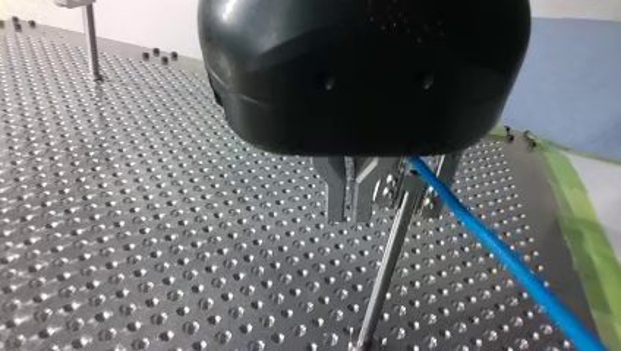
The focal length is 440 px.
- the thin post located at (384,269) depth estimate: 0.23 meters
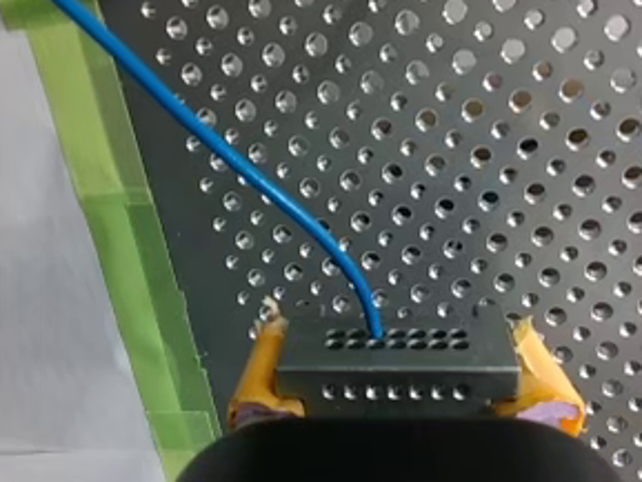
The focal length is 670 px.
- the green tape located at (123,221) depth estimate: 0.35 meters
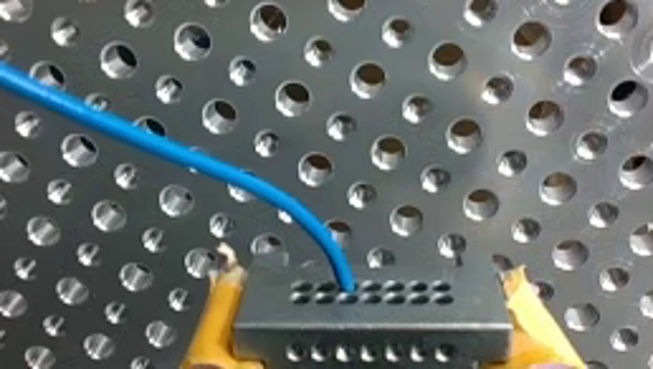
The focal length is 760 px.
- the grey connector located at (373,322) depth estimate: 0.11 meters
